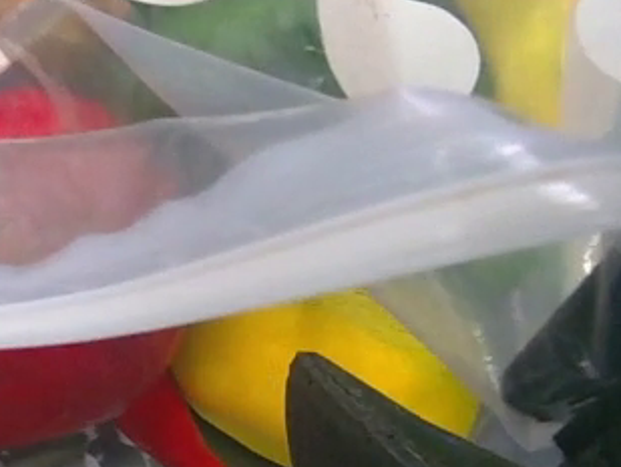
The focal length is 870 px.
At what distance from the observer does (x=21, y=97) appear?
117mm

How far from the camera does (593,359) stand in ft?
0.247

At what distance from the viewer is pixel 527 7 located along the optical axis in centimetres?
13.1

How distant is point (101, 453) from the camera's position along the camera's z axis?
8.83 inches

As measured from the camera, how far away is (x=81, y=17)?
116 mm

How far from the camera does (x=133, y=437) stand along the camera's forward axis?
8.74 inches
